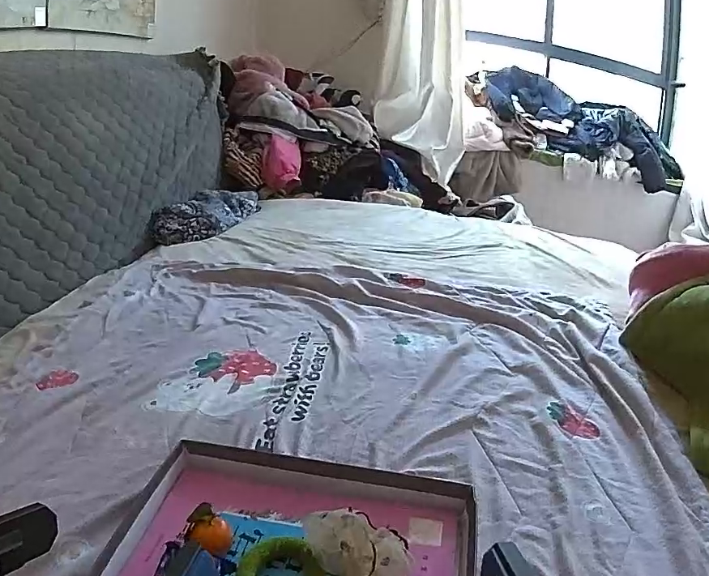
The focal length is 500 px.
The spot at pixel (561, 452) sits 50.2 cm from the camera.
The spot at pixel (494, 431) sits 54.3 cm from the camera.
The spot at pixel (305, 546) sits 36.1 cm from the camera.
